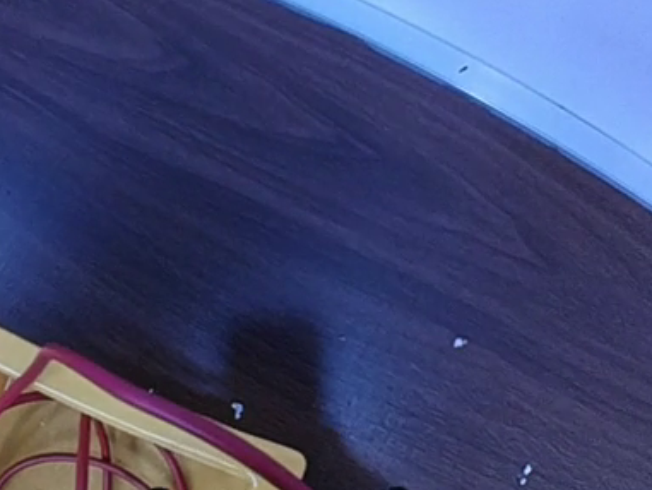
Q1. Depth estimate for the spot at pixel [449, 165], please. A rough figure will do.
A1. 24cm.

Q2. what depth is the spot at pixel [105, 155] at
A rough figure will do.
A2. 22cm.

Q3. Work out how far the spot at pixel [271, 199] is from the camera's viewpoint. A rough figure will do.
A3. 23cm.

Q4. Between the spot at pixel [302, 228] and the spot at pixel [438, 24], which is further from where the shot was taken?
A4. The spot at pixel [438, 24].

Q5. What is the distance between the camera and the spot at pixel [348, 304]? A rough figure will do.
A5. 22cm.

